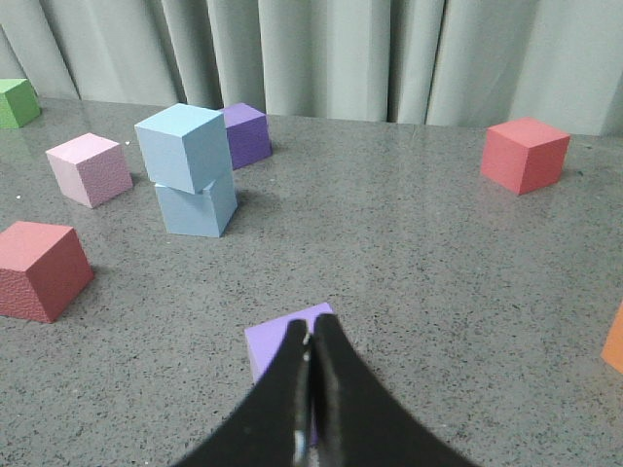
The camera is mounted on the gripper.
So how far is the surface at (182,289) from the surface at (91,62), in inches? No need to be exact.

22

How far back from the lens is the surface at (182,289), in inches? No need to be exact.

17

Let me check the distance from the surface at (143,148) to the surface at (282,28). I need it in inches. No need to be exact.

13

How far does the surface at (128,393) lie from the point of view of this shot, in inches? No need to be exact.

14

